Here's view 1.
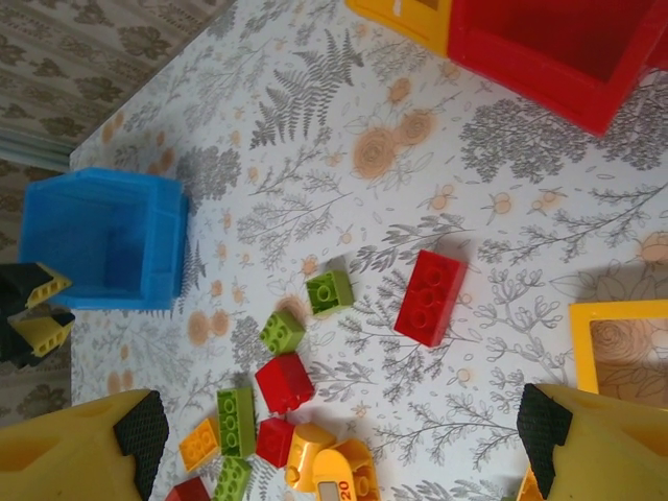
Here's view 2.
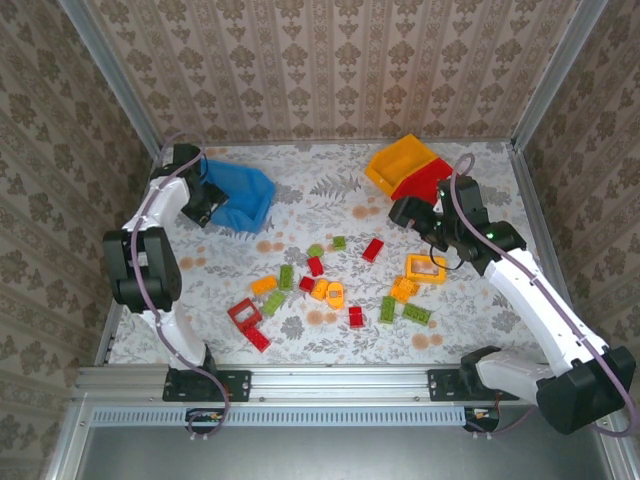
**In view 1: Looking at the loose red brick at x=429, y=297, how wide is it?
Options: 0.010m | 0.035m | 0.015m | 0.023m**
0.035m

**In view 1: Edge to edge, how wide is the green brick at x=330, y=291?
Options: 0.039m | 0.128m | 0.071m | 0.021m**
0.039m

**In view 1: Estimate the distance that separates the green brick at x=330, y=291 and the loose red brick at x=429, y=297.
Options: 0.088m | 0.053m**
0.088m

